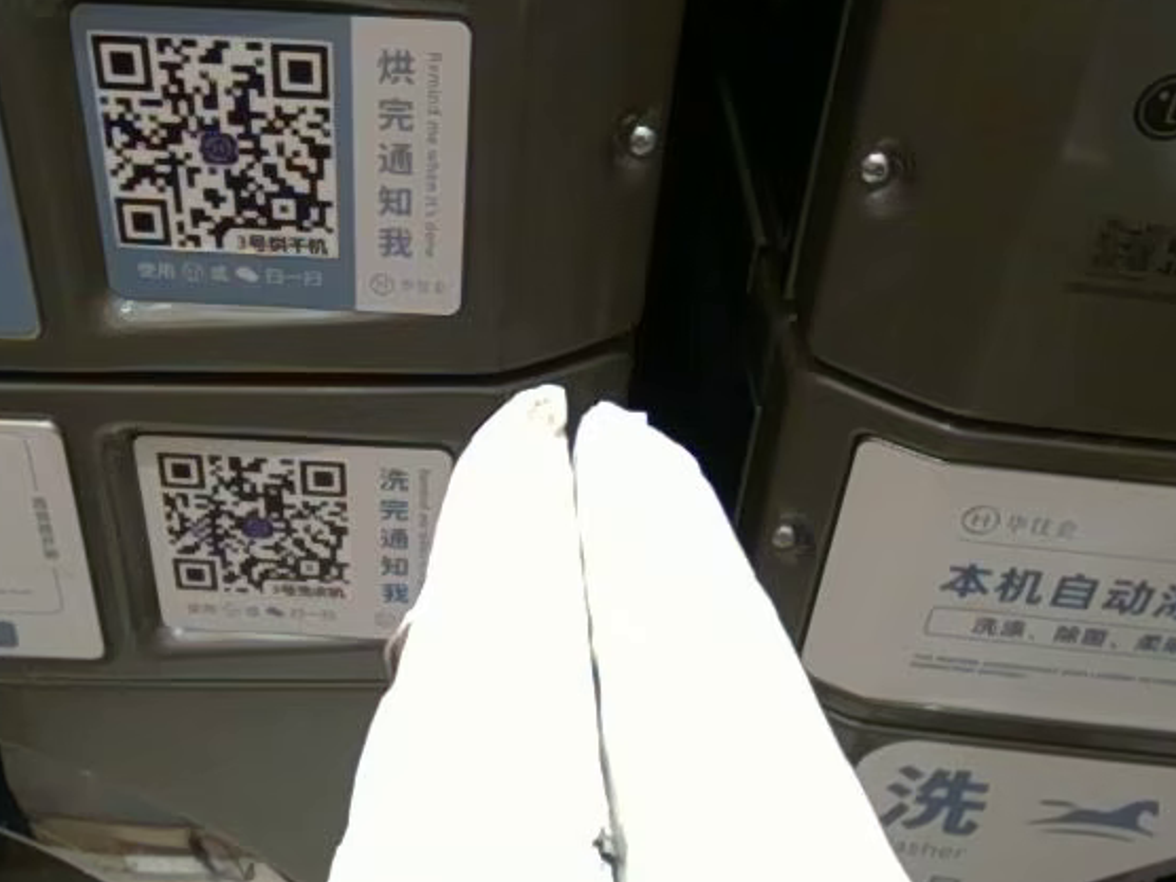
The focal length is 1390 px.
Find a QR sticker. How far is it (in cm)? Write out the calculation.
Location: (212, 98)
Endpoints: (102, 144), (335, 144)
Apparent size = 335 − 102 = 233 px
Real size ≈ 6.1 cm
Depth = focal length × real size / apparent size = 1390 × 6.1 / 233 = 36.4 cm
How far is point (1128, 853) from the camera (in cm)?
52.0
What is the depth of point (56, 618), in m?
0.475
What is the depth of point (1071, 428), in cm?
39.9
